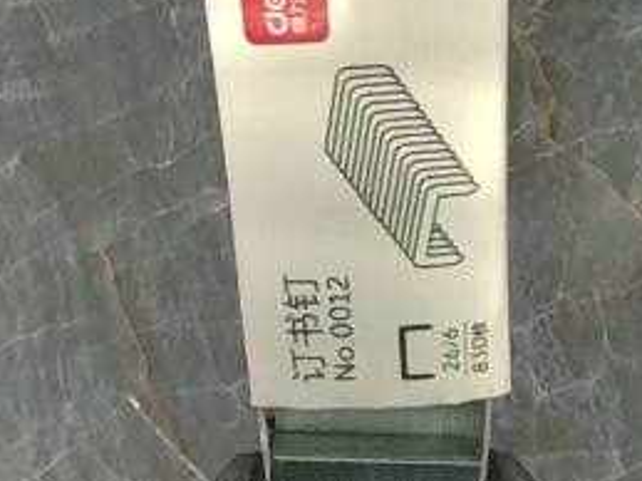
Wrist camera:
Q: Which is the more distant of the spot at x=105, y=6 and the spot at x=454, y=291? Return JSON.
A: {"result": "spot at x=105, y=6"}
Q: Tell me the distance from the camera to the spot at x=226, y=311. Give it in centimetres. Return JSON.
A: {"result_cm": 19.2}
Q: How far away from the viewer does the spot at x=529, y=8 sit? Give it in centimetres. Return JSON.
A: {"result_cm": 16.8}
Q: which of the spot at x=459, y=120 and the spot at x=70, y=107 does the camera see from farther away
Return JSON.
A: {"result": "spot at x=70, y=107"}
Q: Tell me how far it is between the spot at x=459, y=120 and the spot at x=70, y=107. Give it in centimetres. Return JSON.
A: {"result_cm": 10.7}
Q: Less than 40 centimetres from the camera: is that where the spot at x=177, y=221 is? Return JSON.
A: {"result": true}
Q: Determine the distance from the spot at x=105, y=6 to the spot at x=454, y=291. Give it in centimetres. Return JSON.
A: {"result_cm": 10.5}
